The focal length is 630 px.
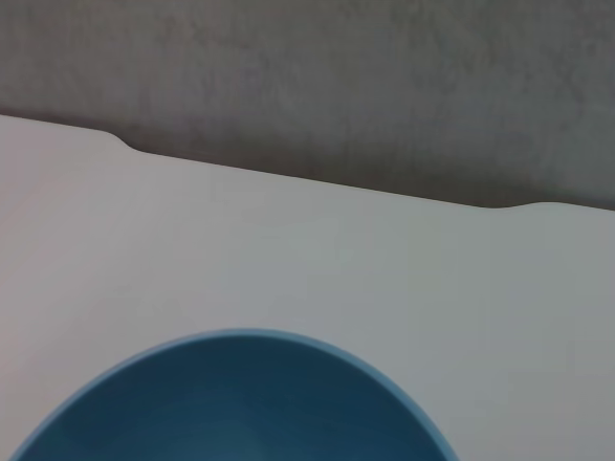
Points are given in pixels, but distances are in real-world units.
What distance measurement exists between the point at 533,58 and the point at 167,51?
0.999 ft

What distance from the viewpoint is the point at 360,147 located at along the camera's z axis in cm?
55.8

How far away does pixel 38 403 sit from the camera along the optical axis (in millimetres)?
365

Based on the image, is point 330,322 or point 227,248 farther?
point 227,248

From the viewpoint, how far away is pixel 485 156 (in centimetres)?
53.1

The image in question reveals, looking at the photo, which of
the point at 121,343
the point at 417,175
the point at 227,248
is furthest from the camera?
the point at 417,175

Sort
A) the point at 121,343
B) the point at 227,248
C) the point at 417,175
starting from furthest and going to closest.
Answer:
1. the point at 417,175
2. the point at 227,248
3. the point at 121,343

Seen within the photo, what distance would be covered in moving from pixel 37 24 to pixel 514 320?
1.593ft

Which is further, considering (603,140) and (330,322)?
(603,140)

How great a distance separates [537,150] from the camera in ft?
1.691

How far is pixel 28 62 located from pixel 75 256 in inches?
9.78

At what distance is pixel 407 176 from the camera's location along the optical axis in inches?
22.21

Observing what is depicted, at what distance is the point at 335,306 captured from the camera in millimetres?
427

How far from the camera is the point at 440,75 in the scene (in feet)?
1.632

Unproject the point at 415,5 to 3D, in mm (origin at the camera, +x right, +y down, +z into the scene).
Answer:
(79, -165, 469)

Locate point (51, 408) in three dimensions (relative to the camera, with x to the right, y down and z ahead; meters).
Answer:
(-0.144, 0.100, 0.363)

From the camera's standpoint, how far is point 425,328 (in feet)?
1.345

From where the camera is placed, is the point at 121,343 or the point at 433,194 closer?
the point at 121,343

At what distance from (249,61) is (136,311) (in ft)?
0.777

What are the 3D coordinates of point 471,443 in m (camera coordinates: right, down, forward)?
(0.088, 0.114, 0.340)

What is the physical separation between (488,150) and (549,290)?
140 millimetres

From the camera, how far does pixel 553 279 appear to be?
1.472ft

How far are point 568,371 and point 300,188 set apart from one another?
26.4cm
